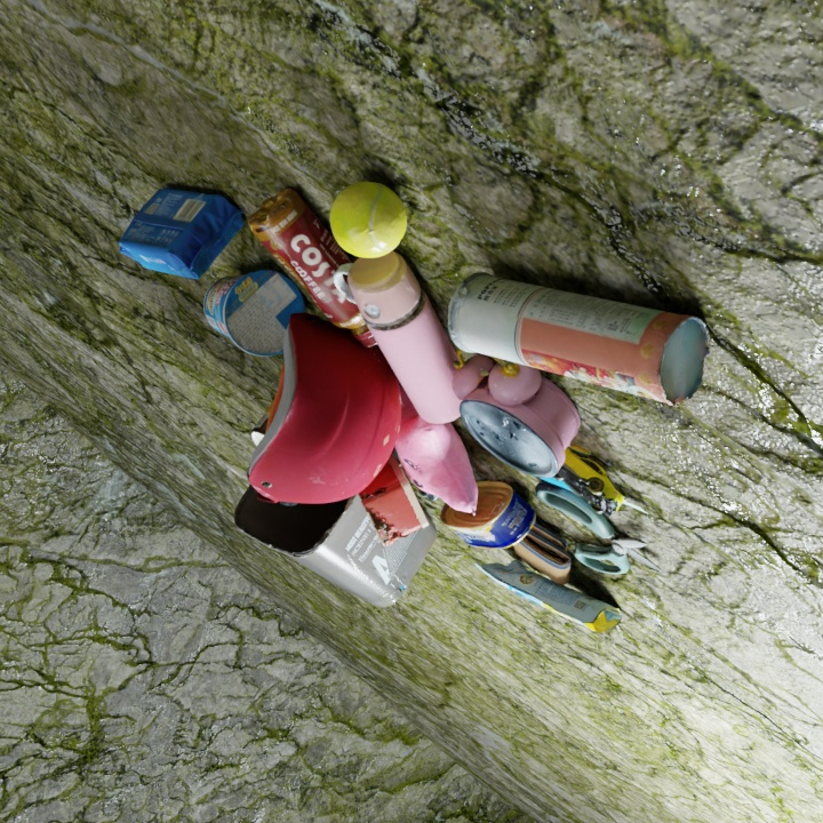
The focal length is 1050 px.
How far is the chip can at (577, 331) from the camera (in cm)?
84.4
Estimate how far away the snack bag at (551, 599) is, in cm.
140.8
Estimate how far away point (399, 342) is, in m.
1.01
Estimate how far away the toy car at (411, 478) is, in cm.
138.5
